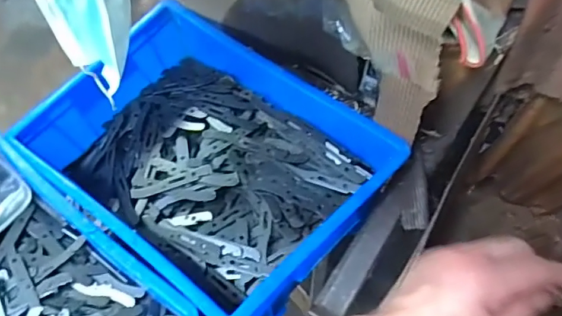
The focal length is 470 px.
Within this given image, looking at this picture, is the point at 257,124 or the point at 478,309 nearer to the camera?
the point at 478,309

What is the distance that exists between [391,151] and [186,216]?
27.9 cm

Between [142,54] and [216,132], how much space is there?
0.540 feet

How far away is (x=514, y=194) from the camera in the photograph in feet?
2.031

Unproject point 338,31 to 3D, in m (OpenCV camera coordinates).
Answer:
(0.064, -0.142, 0.533)

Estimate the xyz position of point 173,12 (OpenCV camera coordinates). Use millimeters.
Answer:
(-155, -210, 678)

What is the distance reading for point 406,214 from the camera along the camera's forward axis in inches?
22.92

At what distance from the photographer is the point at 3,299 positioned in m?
0.565

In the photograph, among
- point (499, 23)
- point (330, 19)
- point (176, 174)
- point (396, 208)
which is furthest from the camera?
point (176, 174)

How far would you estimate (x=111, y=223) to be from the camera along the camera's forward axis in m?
0.527

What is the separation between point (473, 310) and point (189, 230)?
1.292 feet

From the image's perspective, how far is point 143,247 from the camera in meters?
0.504

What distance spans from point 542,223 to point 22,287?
670 mm

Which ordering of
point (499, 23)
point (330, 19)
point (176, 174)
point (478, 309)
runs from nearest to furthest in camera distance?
point (478, 309) < point (499, 23) < point (330, 19) < point (176, 174)

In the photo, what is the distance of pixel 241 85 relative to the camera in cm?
69.7

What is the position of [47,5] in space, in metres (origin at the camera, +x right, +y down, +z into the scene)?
(-0.208, -0.136, 0.417)

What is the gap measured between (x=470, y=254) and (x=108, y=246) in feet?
1.228

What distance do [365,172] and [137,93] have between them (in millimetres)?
367

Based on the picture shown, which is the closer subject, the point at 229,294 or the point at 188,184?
the point at 229,294

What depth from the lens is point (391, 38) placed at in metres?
0.449

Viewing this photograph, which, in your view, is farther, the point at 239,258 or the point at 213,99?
the point at 213,99

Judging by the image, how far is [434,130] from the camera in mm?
634

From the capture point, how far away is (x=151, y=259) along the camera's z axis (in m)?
0.496
